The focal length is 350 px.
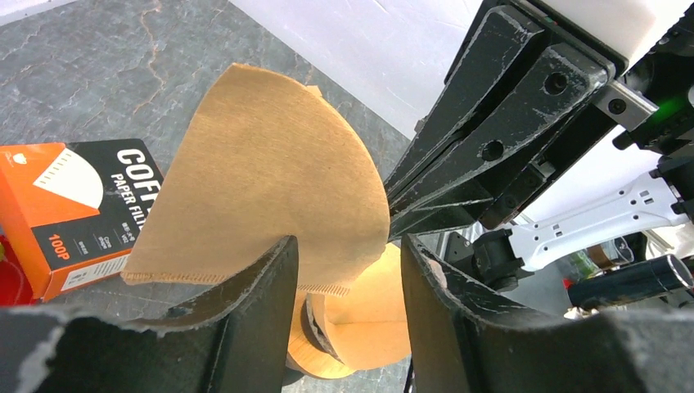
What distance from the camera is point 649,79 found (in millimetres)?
194

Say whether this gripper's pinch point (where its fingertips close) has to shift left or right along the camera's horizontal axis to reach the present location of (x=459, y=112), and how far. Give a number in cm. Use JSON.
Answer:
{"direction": "right", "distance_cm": 4.7}

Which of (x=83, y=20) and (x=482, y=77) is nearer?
(x=482, y=77)

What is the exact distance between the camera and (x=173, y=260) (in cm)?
14.8

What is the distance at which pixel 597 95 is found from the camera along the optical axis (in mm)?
134

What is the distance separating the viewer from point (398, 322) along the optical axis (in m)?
0.295

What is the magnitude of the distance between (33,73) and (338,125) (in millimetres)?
518

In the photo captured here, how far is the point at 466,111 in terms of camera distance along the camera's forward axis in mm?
147

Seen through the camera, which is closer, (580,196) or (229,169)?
(229,169)

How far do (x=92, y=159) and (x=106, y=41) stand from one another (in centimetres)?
26.1

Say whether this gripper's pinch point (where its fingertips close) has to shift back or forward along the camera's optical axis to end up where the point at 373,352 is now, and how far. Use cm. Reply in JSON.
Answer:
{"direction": "forward", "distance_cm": 10.5}

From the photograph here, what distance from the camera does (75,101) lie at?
449mm

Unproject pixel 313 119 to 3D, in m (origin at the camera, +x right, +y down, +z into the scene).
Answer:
(-0.014, -0.028, 0.128)

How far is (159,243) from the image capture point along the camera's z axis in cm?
14.3

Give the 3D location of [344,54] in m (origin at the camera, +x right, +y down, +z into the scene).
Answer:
(-0.018, -0.302, 0.746)

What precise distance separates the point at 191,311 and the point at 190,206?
73 millimetres

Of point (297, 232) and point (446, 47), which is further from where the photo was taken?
point (446, 47)

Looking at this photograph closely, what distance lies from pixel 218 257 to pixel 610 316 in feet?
0.461

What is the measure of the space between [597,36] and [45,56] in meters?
0.604

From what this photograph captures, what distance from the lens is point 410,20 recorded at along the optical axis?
2.163 feet

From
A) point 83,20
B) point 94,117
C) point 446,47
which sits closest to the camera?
point 94,117

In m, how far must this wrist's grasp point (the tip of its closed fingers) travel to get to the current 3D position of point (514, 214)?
0.095

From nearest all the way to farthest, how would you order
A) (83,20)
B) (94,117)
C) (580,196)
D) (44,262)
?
(44,262) → (94,117) → (83,20) → (580,196)

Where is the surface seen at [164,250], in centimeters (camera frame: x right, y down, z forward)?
(-7.7, 2.2, 14.5)

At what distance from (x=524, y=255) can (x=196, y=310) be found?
516 mm

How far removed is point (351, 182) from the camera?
5.46 inches

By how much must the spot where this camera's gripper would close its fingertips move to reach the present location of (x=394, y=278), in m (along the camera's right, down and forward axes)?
(0.037, 0.051, 0.153)
